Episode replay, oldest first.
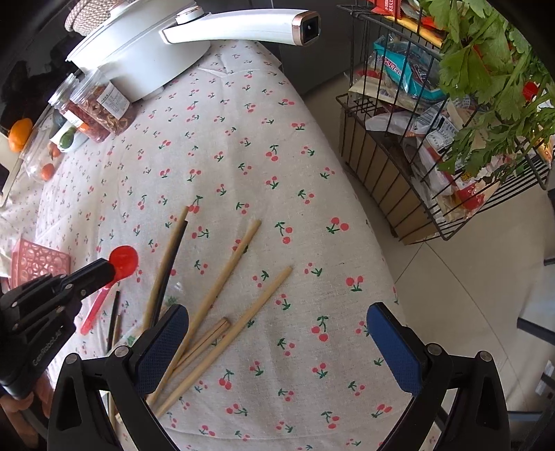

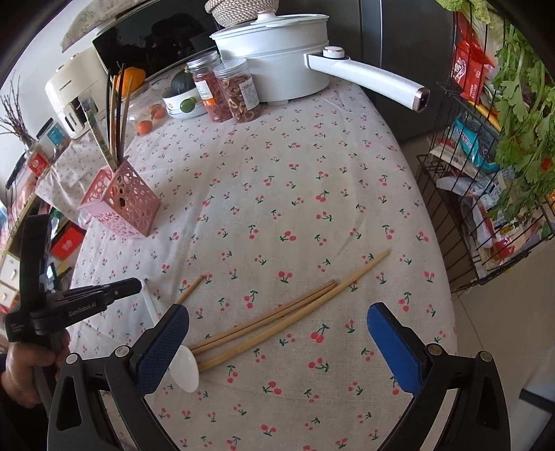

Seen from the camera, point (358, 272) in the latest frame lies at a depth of 197 mm.
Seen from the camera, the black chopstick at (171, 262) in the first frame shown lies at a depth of 162 mm.
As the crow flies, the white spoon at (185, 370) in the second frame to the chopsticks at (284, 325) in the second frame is 113 mm.
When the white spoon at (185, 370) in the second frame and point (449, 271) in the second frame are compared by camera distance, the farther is point (449, 271) in the second frame.
